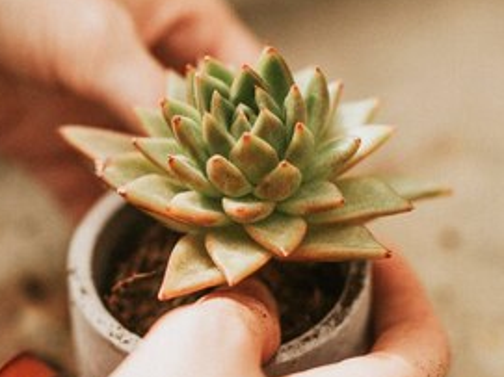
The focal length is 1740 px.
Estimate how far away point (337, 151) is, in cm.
41.7
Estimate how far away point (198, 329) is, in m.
0.39
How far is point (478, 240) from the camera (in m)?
0.54
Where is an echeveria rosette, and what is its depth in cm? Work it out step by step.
Location: (252, 169)
Edges: (66, 136), (437, 188)
Apparent size = sqrt((437 - 66)**2 + (188 - 136)**2) = 375 px
Actual size ~ 9.0 cm
Distance = focal length * actual size / apparent size = 1740 * 9.0 / 375 = 41.8 cm
